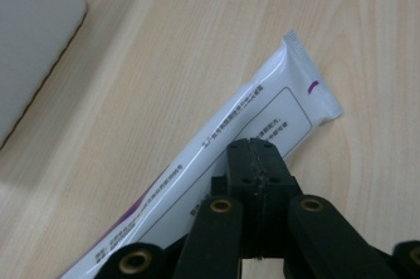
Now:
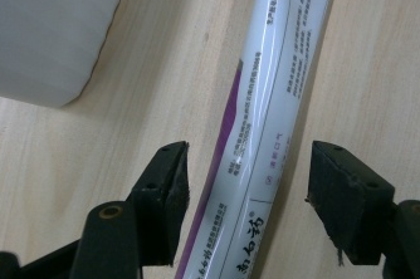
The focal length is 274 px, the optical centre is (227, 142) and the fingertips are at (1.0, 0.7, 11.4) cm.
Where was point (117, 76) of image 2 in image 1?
[25, 144]
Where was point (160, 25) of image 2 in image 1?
[67, 104]
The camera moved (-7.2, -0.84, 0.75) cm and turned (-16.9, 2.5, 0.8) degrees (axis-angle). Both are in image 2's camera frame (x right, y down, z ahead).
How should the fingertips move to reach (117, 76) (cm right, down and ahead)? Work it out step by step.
Match in image 1: (25, 144)
Lens distortion: small
Without the rotation = (25, 144) rotated by (16.9, -2.5, -0.8) degrees = (-4, 63)
Disparity in x = -4 - 117 = -121 px
Pixels from centre = -4 - 227 = -231 px
Depth = (focal length * move right - pixels from centre * move ahead) / disparity = (274 * (-7.2) - (-231) * 0.75) / (-121) = (-1972.8 - (-173.25)) / (-121) = -1799.55 / (-121) = 14.9 cm
Right of the camera = (x - centre x) * depth / focal length = (117 - 227) * 14.9 / 274 = -6.0 cm
Down from the camera = (y - centre y) * depth / focal length = (76 - 142) * 14.9 / 274 = -3.6 cm
Offset = (right, down, depth) - fingertips = (-6.0, -3.6, 14.9) - (1.0, 0.7, 11.4) = (-7.0, -4.3, 3.5) cm
Is that point where the fingertips would close? no
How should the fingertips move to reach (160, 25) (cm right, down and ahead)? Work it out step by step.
Match in image 1: (67, 104)
Lens distortion: small
Without the rotation = (67, 104) rotated by (16.9, -2.5, -0.8) degrees = (34, 16)
Disparity in x = 34 - 160 = -126 px
Pixels from centre = 34 - 227 = -193 px
Depth = (focal length * move right - pixels from centre * move ahead) / disparity = (274 * (-7.2) - (-193) * 0.75) / (-126) = (-1972.8 - (-144.75)) / (-126) = -1828.05 / (-126) = 14.5 cm
Right of the camera = (x - centre x) * depth / focal length = (160 - 227) * 14.5 / 274 = -3.5 cm
Down from the camera = (y - centre y) * depth / focal length = (25 - 142) * 14.5 / 274 = -6.2 cm
Offset = (right, down, depth) - fingertips = (-3.5, -6.2, 14.5) - (1.0, 0.7, 11.4) = (-4.5, -6.9, 3.1) cm
Is that point where the fingertips would close? no
